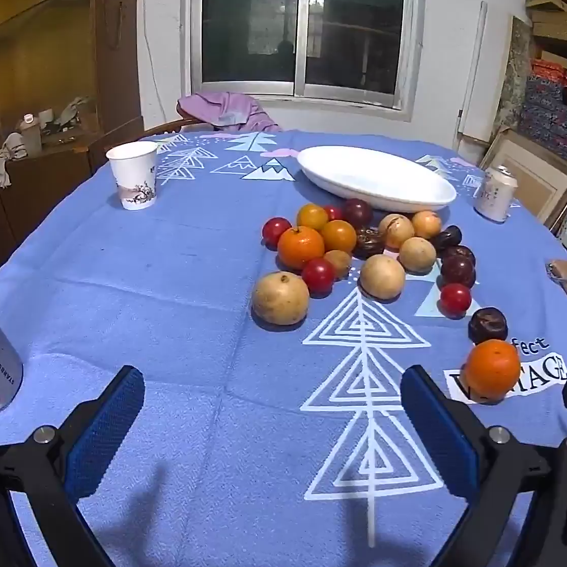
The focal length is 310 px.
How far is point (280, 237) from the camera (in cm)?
32.5
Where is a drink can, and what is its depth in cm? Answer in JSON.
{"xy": [495, 195], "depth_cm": 40.6}
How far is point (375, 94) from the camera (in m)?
1.385
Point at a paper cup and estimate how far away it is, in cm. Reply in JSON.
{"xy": [133, 161], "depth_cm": 35.6}
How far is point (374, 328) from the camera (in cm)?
25.5
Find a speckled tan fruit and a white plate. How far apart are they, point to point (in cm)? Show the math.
Speckled tan fruit: at (382, 278), depth ≈ 27.0 cm
White plate: at (393, 184), depth ≈ 48.9 cm
Offset in the image plane ≈ 19.7 cm
Depth offset = 48.9 − 27.0 = 21.9 cm
Straight-line distance = √(offset in the image plane² + depth offset²) = √(19.7² + 21.9²) = 29.5 cm
